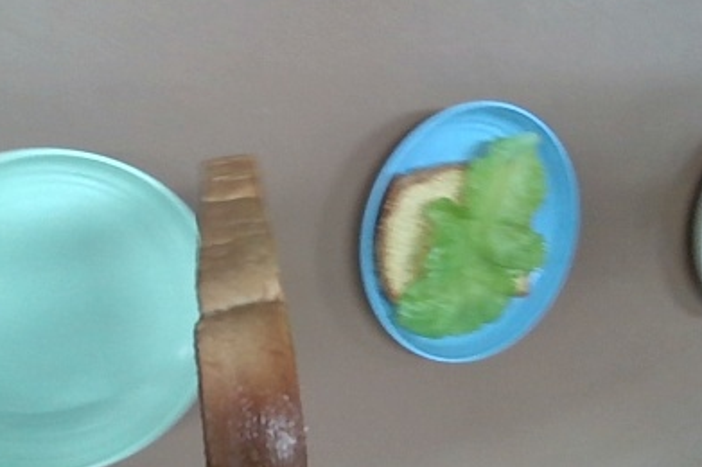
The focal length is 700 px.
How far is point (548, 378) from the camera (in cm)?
62.1
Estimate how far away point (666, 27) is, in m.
0.580
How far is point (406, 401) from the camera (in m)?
0.558
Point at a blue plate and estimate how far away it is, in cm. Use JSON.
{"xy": [456, 133], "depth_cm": 50.7}
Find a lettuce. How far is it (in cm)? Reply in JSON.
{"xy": [485, 245], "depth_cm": 51.9}
